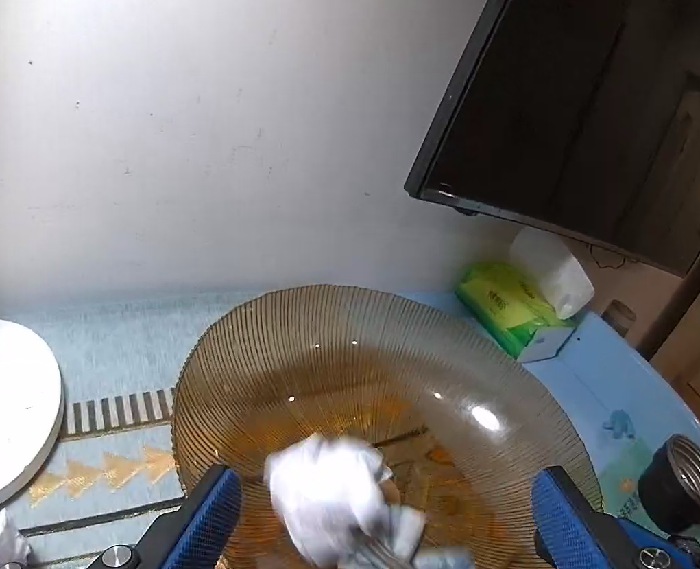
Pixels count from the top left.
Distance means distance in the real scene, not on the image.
(1) How far apart, point to point, are the spot at pixel 437,49 and the spot at pixel 105,196? No need to be exact. Say it as you would aloud.
Solution: Thirty centimetres
(2) How far apart, point to point, are the spot at pixel 267,532 and the spot at pixel 605,82? No need to be exact. Say it as you would aloud.
Solution: Forty-three centimetres
(3) How far apart, point to point, are the spot at pixel 688,320 and the spot at pixel 314,36? No need to be exact. Say it as you would aloud.
Solution: One hundred eighty-eight centimetres
(4) Find the depth of the spot at pixel 605,82. No need to be exact. Say it as you would aloud.
Solution: Thirty centimetres
(5) Can you tell me which is farther away, the spot at pixel 267,532 or the spot at pixel 437,49?
Solution: The spot at pixel 437,49
(6) Determine whether the spot at pixel 314,36 or the spot at pixel 182,21 is closer to the camera.
Solution: The spot at pixel 182,21
(7) Please report the distance between the lens and the spot at pixel 688,320. No need to be exact. Say it as you would aloud.
Solution: One hundred forty centimetres
